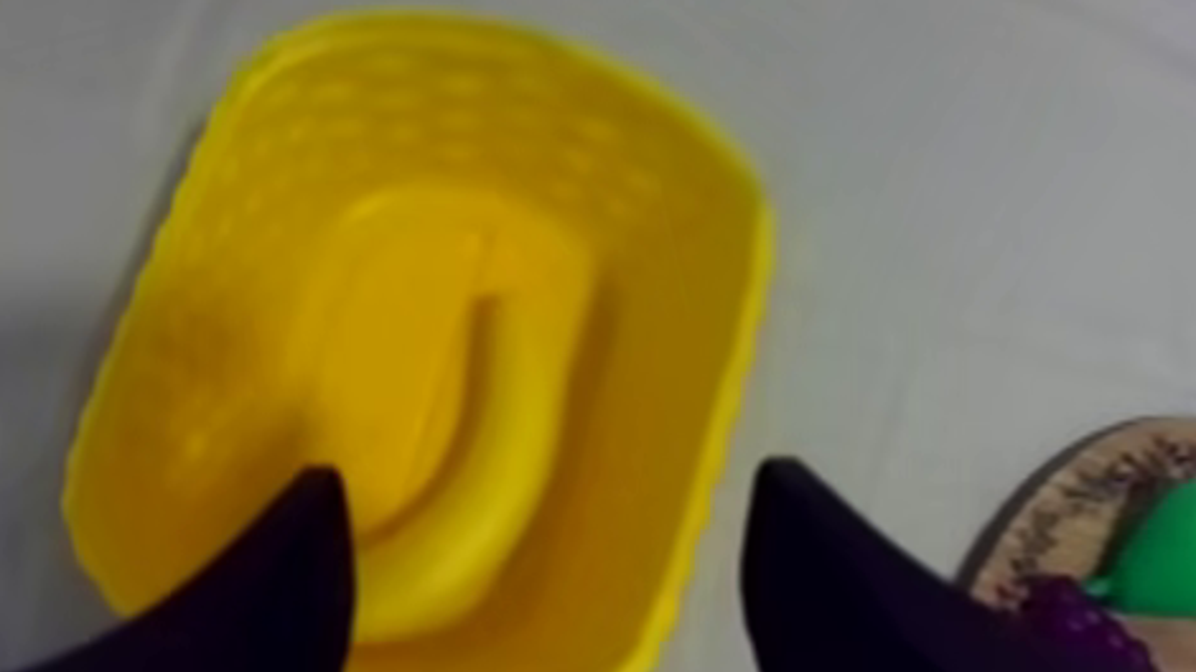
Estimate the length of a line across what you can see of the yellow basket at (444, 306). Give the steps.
Physical size ≈ 19.6 cm
Edge pixels: (151, 254), (709, 491)
Size in pixels = √((709 - 151)² + (491 - 254)²) = 606 px
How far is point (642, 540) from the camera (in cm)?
32.0
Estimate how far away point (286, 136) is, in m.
0.365
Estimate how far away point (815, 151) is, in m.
0.480
